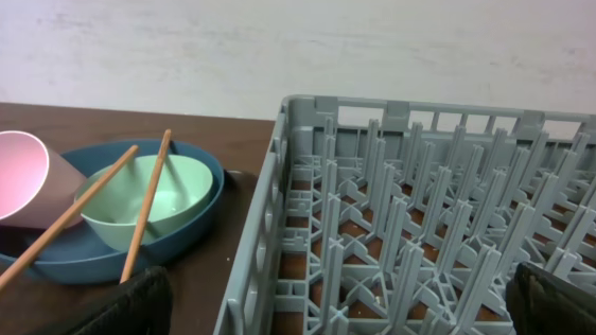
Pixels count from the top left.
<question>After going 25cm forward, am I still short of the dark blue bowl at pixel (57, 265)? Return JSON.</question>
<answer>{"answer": false}</answer>
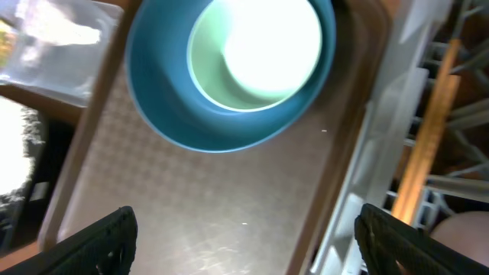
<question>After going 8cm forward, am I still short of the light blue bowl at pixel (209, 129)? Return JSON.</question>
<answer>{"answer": true}</answer>
